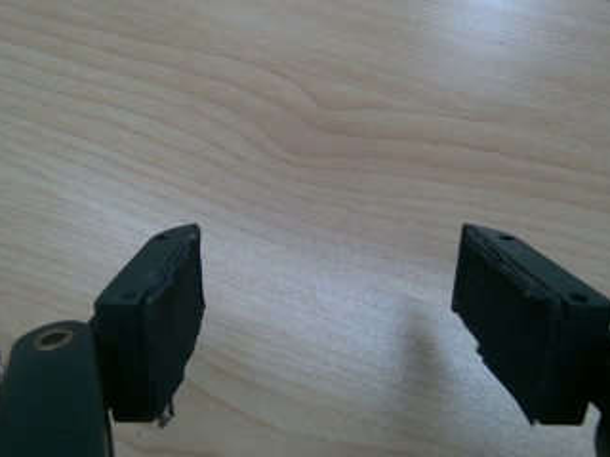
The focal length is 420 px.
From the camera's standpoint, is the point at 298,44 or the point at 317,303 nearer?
the point at 317,303

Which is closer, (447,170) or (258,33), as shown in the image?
(447,170)

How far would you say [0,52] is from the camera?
0.18m

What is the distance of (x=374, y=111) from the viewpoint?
16.1 cm

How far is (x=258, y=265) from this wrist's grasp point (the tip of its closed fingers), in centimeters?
2.9

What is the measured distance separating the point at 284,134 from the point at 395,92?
1.88 inches

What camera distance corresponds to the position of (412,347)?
0.400 feet

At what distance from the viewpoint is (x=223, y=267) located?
0.435 ft

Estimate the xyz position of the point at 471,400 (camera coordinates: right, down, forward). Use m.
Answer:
(0.046, 0.048, 0.116)

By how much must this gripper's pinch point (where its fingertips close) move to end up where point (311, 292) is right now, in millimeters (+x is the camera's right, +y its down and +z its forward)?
(-3, 11, 17)

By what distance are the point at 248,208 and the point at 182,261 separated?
63mm

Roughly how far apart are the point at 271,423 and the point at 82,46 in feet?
0.58

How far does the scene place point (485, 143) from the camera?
0.15 m

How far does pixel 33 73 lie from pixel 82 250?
95 mm

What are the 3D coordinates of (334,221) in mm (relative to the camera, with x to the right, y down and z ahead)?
(10, -2, 140)

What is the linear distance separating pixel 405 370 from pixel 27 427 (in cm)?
9.6

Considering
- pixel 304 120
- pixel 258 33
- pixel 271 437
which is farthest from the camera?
pixel 258 33

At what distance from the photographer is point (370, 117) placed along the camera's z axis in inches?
6.28

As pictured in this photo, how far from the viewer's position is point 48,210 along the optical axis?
143mm

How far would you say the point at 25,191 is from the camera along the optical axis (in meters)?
0.15

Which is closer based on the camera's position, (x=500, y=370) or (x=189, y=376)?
(x=500, y=370)

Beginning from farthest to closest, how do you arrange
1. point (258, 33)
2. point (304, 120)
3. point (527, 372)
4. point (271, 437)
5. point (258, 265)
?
1. point (258, 33)
2. point (304, 120)
3. point (258, 265)
4. point (271, 437)
5. point (527, 372)

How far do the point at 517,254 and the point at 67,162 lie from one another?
0.15m

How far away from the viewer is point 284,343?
122 mm

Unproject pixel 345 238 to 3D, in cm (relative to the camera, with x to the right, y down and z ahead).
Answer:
(1.3, 0.3, 13.7)

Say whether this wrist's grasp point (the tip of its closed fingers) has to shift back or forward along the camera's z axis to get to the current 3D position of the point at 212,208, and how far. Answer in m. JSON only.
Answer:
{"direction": "forward", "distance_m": 0.030}

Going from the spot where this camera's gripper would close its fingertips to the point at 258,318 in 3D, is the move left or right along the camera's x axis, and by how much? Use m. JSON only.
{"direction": "left", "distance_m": 0.020}
